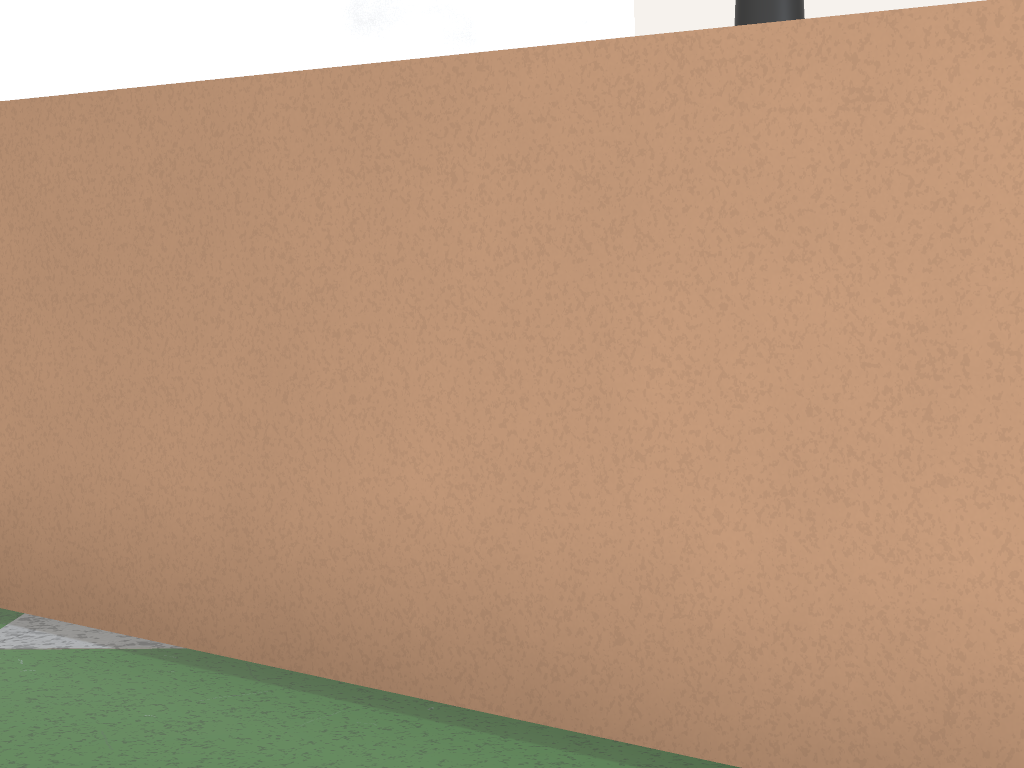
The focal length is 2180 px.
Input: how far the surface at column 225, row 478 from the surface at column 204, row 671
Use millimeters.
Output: ~40 millimetres
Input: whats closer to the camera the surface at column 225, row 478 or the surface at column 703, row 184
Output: The nearer one is the surface at column 703, row 184.
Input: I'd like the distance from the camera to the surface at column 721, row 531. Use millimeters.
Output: Maybe 357 millimetres.
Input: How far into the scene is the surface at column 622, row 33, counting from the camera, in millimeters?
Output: About 1285 millimetres.
